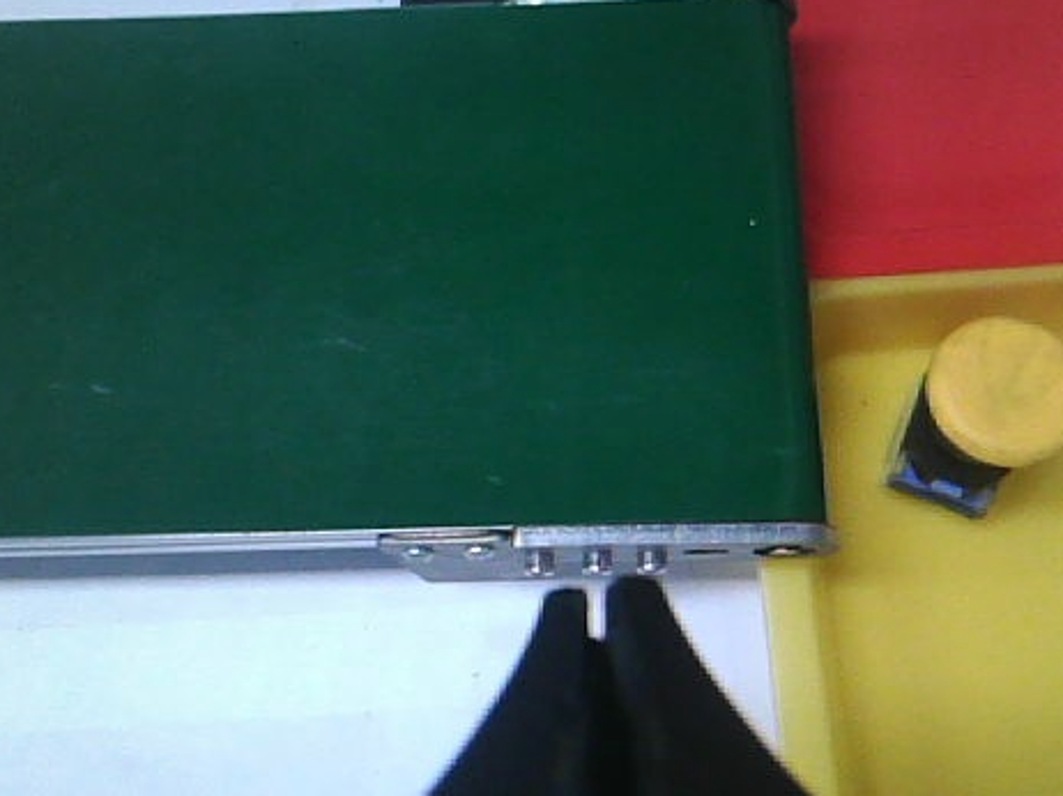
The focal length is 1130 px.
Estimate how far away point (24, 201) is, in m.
0.307
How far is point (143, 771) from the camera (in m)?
0.331
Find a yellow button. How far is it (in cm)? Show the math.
Position in the image: (1006, 385)
Endpoints: (1006, 318), (1006, 465)
Apparent size = 465 - 318 = 147 px
Actual size ≈ 3.6 cm
Depth = focal length · actual size / apparent size = 1130 · 3.6 / 147 = 27.7 cm
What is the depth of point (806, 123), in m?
0.383
